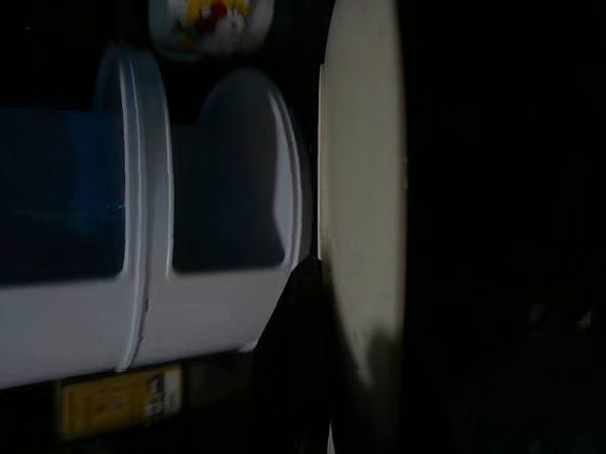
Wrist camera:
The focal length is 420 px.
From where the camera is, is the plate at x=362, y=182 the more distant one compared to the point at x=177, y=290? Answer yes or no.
No

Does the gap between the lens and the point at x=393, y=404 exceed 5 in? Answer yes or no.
No

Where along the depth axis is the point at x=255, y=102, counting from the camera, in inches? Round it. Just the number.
13

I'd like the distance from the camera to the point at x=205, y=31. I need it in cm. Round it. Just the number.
31

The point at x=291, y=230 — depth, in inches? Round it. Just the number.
11

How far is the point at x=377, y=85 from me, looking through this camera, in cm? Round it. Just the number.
7

